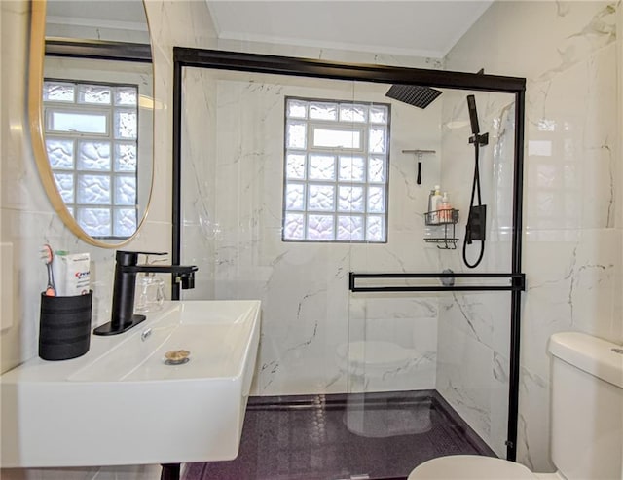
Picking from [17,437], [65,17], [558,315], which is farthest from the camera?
[558,315]

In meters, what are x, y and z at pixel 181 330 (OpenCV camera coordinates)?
(-0.42, 0.29, 1.03)

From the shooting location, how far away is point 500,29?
1.76m

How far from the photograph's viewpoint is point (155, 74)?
116 cm

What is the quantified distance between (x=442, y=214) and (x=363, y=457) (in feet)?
4.84

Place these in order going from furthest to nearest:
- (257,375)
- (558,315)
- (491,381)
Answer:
(257,375) → (491,381) → (558,315)

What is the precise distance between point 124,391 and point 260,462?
1417 millimetres

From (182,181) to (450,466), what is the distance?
1.57 meters

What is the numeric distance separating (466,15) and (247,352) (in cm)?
234

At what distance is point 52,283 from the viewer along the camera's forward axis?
575 mm

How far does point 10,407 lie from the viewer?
1.58ft

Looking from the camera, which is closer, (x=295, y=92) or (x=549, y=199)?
(x=549, y=199)

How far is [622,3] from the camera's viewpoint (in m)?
1.08

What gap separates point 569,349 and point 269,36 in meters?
2.39

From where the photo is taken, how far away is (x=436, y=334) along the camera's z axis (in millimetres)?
2178

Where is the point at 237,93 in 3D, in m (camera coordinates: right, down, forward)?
(-0.49, -0.96, 2.09)

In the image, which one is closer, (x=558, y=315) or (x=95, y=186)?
(x=95, y=186)

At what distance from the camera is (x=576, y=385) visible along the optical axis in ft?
3.30

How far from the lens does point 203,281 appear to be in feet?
6.04

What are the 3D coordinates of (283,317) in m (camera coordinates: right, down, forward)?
(-0.19, 0.52, 2.14)

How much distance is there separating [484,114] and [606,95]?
75 cm

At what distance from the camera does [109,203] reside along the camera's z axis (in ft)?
2.71
